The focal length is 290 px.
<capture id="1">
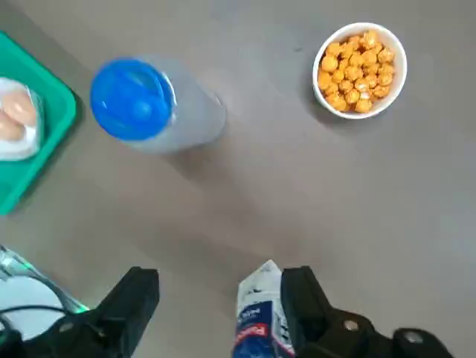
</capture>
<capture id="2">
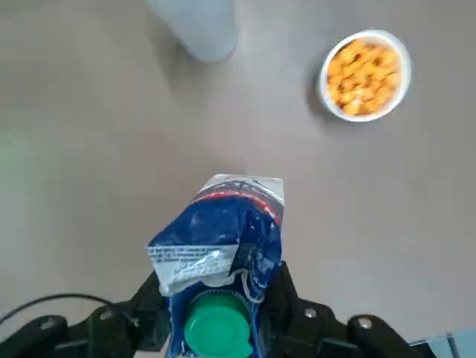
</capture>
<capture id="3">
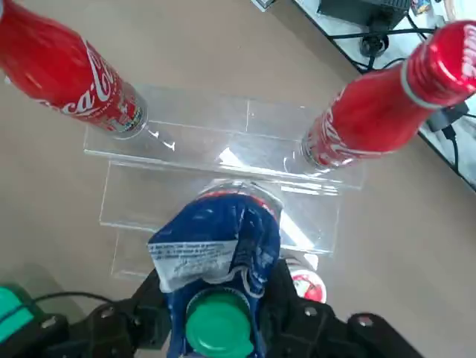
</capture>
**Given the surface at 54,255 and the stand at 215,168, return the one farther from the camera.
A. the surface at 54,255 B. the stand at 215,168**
A

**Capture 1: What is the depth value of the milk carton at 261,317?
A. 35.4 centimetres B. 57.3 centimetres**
A

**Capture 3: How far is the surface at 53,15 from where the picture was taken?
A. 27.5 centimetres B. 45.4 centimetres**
B

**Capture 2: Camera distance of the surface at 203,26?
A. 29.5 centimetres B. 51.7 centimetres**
A

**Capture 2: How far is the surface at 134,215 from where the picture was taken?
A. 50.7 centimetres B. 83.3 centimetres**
A

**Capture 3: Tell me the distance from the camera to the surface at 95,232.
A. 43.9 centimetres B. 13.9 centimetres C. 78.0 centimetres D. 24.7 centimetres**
A

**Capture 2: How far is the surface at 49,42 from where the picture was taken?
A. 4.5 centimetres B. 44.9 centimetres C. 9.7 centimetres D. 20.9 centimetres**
B

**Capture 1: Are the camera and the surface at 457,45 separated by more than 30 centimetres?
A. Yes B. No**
A

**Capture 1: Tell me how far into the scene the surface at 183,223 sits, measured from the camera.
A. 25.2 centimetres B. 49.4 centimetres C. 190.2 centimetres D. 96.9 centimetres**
B

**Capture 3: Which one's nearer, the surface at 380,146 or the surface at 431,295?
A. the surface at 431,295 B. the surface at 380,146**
B

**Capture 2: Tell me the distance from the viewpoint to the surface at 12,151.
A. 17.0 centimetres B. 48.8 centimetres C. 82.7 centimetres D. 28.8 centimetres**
B

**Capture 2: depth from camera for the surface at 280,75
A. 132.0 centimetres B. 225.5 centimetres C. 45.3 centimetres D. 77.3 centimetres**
C

